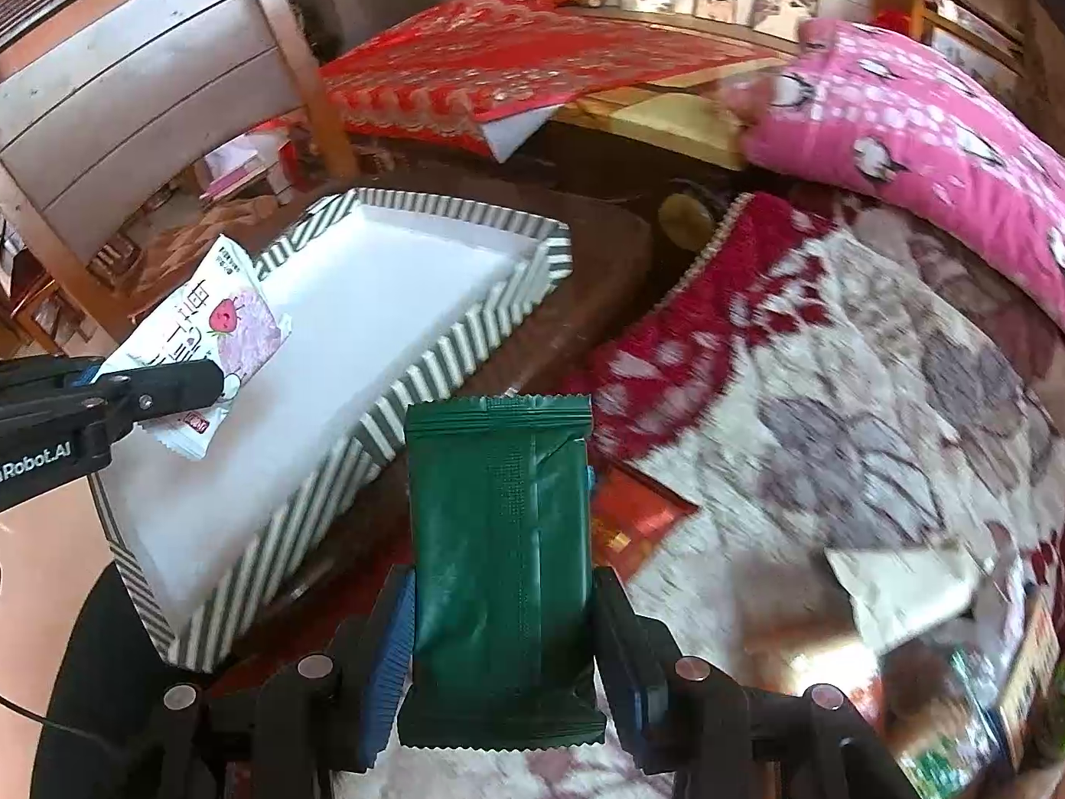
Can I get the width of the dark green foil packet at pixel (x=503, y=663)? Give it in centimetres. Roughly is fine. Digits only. 4
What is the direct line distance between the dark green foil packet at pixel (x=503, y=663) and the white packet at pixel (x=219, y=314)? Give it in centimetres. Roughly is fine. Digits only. 16
